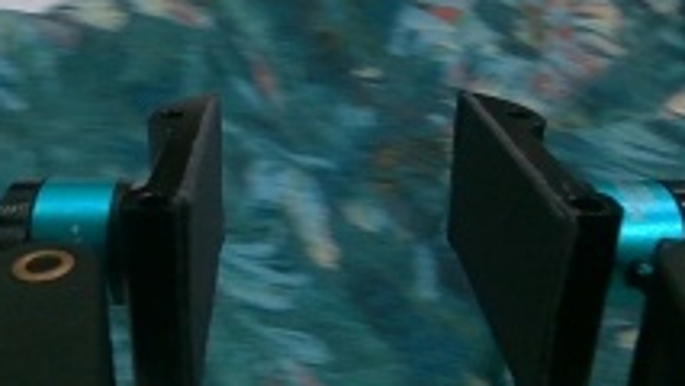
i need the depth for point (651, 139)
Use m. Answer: 0.257 meters
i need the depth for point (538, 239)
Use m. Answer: 0.089 meters
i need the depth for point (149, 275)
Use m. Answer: 0.081 meters
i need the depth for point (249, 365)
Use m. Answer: 0.153 meters
